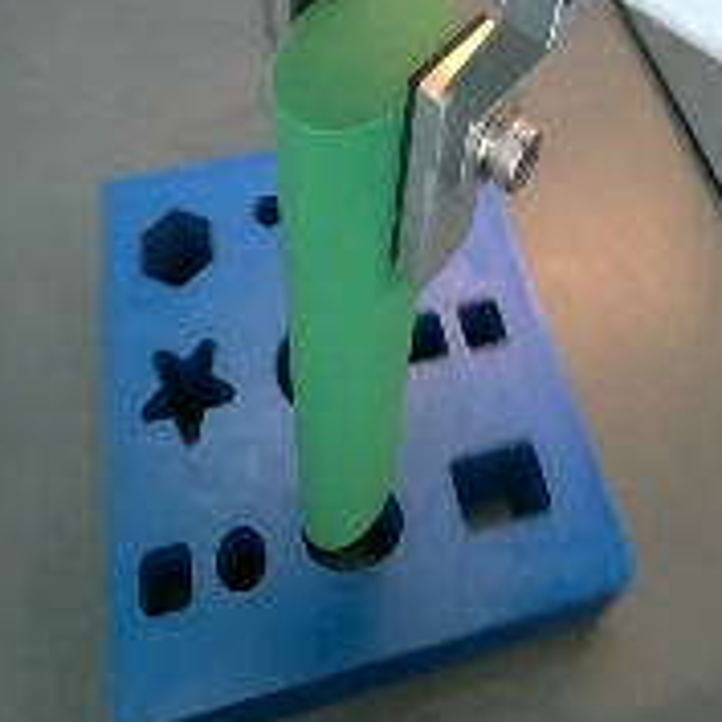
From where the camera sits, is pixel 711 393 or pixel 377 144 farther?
pixel 711 393

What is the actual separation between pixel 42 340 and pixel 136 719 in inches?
7.86

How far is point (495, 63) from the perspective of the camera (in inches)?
4.44

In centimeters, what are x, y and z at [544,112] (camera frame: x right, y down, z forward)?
(13.8, -14.1, 47.9)

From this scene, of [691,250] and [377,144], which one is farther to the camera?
[691,250]

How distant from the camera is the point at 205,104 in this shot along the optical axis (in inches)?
18.35

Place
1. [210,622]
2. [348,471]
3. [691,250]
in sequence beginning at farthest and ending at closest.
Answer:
[691,250] → [210,622] → [348,471]

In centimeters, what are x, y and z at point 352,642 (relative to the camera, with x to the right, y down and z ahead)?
(-0.4, 8.9, 27.3)

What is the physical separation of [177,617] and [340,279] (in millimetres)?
173

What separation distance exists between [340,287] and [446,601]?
166mm

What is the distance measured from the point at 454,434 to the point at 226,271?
0.138m

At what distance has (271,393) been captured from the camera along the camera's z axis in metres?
0.317

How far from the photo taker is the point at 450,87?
0.115 meters

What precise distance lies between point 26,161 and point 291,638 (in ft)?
1.075

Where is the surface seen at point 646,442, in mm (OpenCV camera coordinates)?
(163, 35, 375)

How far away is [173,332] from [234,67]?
0.224 metres

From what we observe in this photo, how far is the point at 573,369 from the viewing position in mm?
392

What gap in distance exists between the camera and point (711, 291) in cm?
42.0

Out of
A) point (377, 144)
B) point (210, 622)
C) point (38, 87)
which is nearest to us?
point (377, 144)

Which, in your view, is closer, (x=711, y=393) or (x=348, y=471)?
(x=348, y=471)

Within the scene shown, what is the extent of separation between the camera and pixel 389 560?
0.944 ft

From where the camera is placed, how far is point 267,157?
0.381 m

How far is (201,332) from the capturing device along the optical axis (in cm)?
32.9
